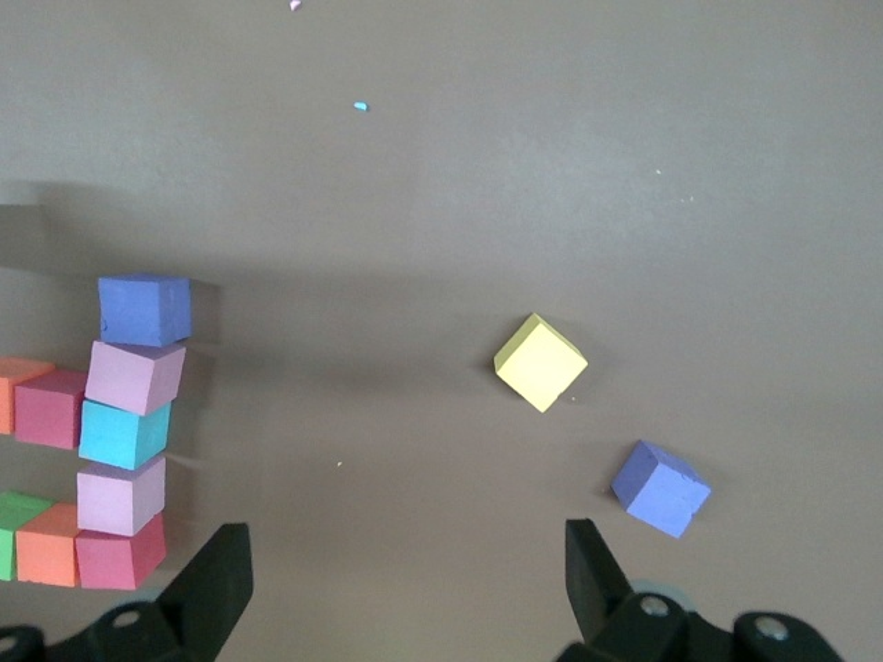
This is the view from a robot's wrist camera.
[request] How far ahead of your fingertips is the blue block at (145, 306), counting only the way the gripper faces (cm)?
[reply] The blue block at (145, 306) is 34.4 centimetres ahead.
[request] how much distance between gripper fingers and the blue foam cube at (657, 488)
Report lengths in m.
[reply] That's about 0.410 metres.
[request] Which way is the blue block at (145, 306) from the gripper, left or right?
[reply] It's left for the blue block at (145, 306).
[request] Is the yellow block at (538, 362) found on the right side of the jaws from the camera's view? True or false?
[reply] True
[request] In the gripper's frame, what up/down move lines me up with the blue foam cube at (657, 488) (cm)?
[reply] Move 12.6 centimetres down.
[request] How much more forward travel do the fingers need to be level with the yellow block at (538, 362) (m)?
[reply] Something like 0.322 metres.
